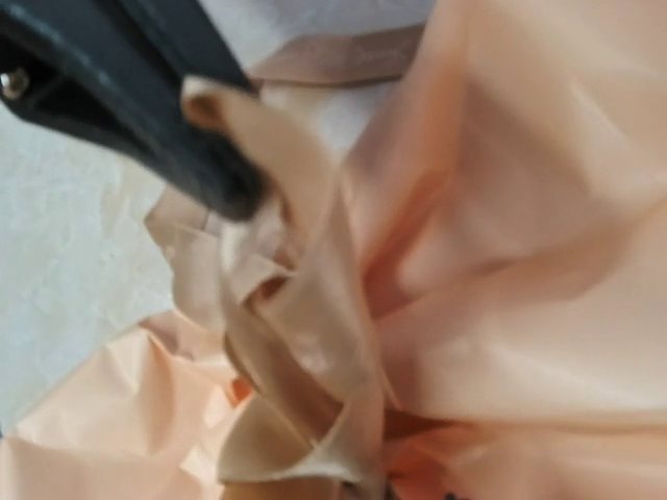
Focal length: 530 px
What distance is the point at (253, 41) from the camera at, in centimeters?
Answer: Around 24.2 cm.
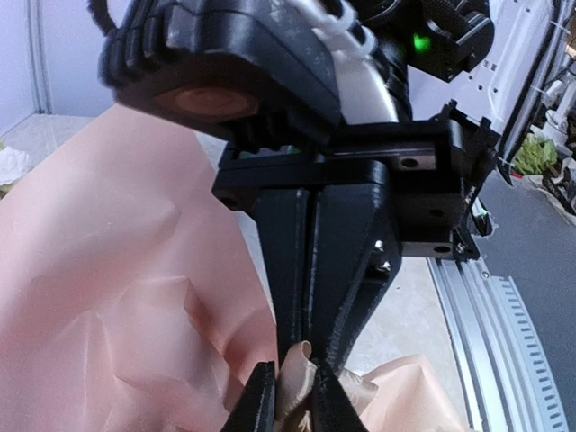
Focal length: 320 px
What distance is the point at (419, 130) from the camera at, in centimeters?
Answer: Around 10.0 cm.
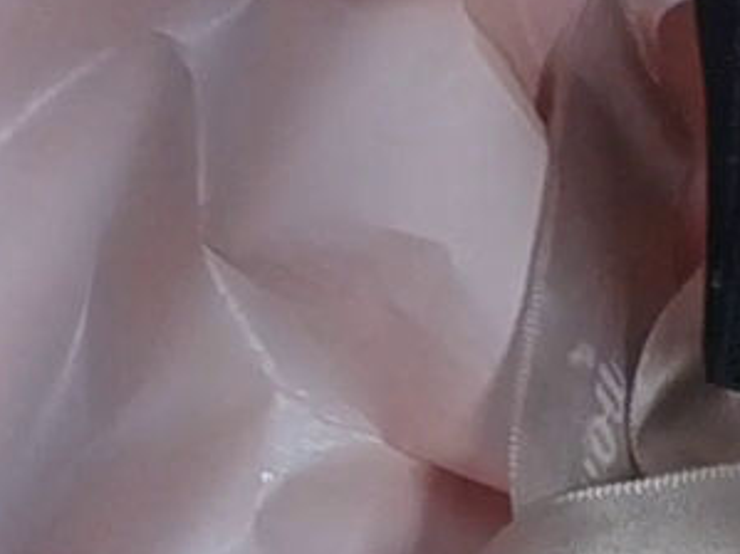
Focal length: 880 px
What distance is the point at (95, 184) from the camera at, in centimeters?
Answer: Around 14.2 cm.
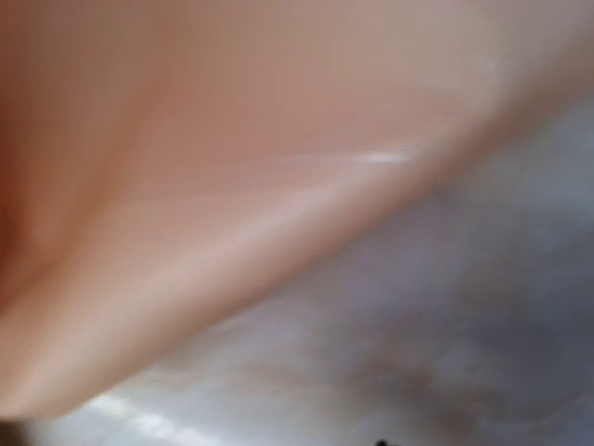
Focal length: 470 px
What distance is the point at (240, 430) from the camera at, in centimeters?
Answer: Around 14.0 cm.
